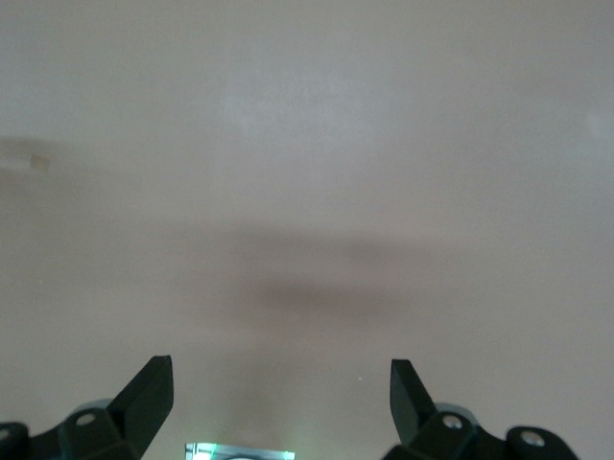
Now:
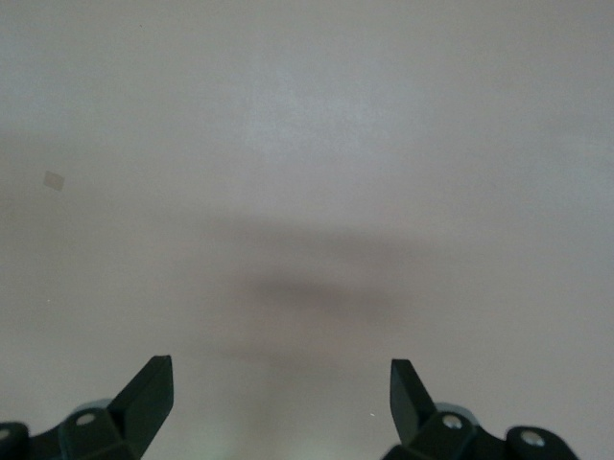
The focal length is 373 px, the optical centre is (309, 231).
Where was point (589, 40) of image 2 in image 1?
[549, 3]
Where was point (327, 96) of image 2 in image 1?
[300, 69]
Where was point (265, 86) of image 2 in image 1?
[240, 62]
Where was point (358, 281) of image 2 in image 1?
[340, 248]
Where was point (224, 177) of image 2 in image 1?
[205, 153]
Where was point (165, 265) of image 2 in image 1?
[152, 242]
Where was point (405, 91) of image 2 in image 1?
[375, 60]
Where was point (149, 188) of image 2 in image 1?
[133, 166]
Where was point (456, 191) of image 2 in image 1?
[429, 156]
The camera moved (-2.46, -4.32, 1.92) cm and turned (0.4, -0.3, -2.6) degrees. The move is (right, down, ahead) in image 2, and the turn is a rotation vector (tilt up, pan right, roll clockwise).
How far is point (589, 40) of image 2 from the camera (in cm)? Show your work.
Same point in image 1: (549, 3)
Lens distortion: small
Without the rotation = (549, 3) rotated by (-0.4, 0.3, 2.6) degrees = (561, 17)
Parallax in x = 561 - 589 = -28 px
Pixels from centre = 561 - 309 = 252 px
Depth = (focal length * move right - pixels from centre * move ahead) / parallax = (373 * (-2.46) - 252 * 1.92) / (-28) = (-917.58 - 483.84) / (-28) = -1401.42 / (-28) = 50.1 cm
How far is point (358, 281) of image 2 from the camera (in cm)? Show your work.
Same point in image 1: (340, 248)
Lens distortion: small
Without the rotation = (340, 248) rotated by (-0.4, 0.3, 2.6) degrees = (341, 252)
Parallax in y = 252 - 281 = -29 px
Pixels from centre = 252 - 231 = 21 px
Depth = (focal length * move down - pixels from centre * move ahead) / parallax = (373 * (-4.32) - 21 * 1.92) / (-29) = (-1611.36 - 40.32) / (-29) = -1651.68 / (-29) = 57.0 cm
